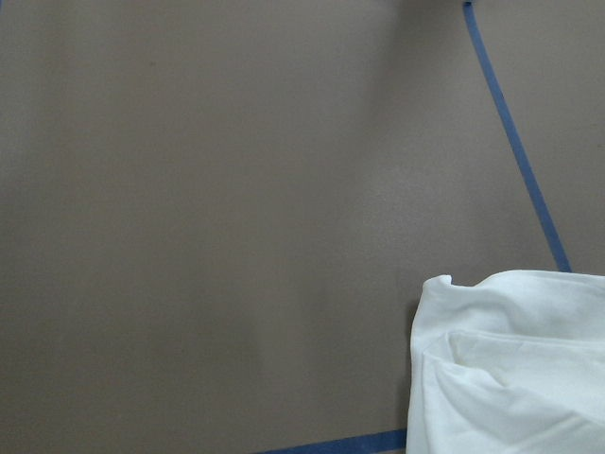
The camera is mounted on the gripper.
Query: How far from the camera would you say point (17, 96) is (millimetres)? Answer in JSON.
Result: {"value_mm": 317}
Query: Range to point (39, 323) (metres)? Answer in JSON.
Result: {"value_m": 0.260}
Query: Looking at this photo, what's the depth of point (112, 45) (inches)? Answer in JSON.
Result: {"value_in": 13.6}
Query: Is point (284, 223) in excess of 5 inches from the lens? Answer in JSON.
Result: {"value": true}
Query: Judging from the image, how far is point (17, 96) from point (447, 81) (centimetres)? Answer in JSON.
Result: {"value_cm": 33.2}
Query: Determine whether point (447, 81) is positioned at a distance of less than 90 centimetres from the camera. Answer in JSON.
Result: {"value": true}
